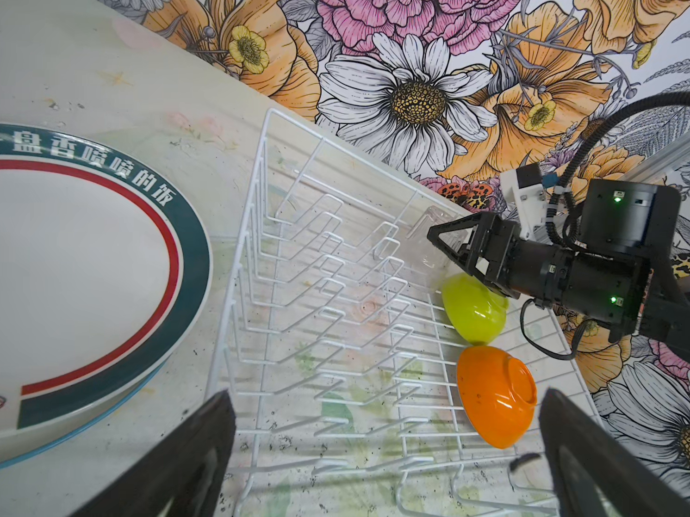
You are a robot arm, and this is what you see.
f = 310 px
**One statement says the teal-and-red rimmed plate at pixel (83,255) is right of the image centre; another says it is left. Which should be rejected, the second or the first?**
the first

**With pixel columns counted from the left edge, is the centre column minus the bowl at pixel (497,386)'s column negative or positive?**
negative

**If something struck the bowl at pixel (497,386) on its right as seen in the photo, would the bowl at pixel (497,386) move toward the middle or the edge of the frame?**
the middle

